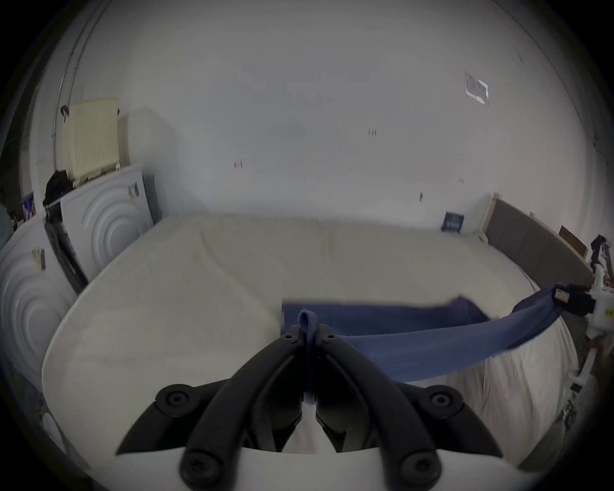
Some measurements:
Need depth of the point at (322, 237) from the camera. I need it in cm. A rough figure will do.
71cm
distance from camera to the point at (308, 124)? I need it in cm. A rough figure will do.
72cm
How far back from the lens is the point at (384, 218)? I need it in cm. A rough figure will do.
94cm
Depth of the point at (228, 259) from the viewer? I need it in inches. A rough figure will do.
21in
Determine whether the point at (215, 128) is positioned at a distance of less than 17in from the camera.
No
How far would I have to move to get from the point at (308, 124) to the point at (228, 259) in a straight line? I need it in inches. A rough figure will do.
27in
